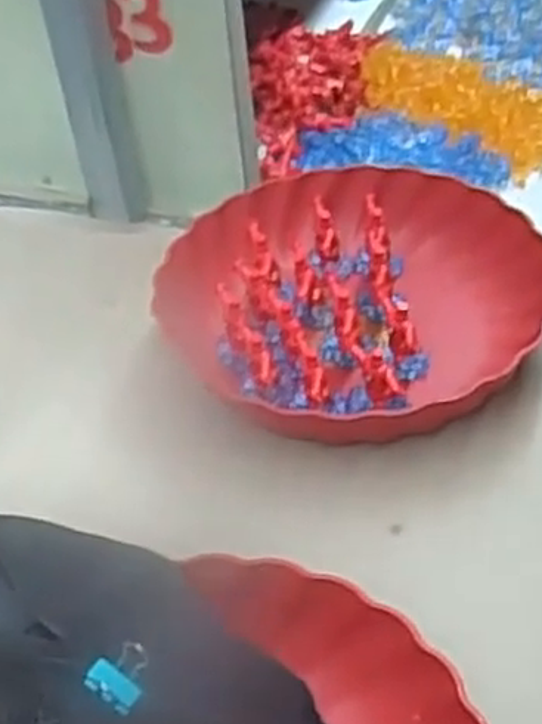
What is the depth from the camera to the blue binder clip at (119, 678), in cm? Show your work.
Opposite edges: (143, 646), (101, 701)
Actual span parallel to the image plane ≈ 2.5 cm
Span in the image = √((143 - 101)² + (701 - 646)²) = 69 px
Focal length ≈ 1020 px
Depth = focal length · actual span / span in the image = 1020 · 2.5 / 69 = 37.0 cm
